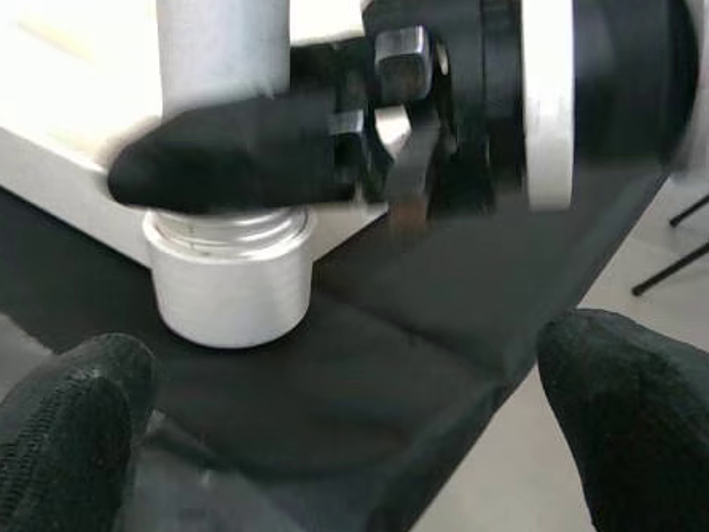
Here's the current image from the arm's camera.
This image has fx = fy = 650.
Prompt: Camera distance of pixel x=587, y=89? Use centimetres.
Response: About 14.9 centimetres.

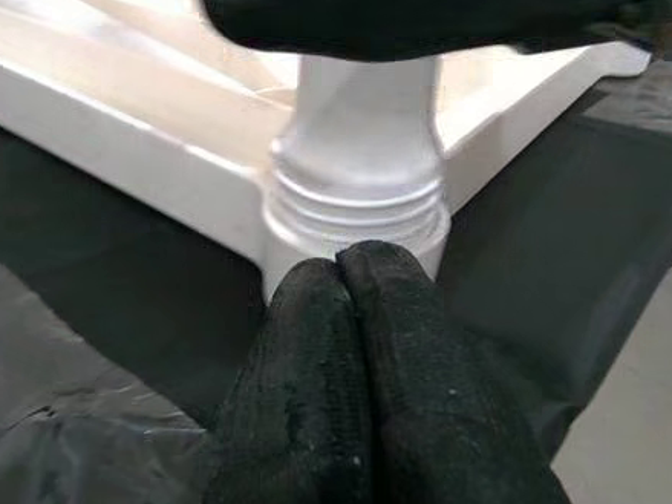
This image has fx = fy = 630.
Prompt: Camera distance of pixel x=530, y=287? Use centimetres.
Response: About 23.1 centimetres.

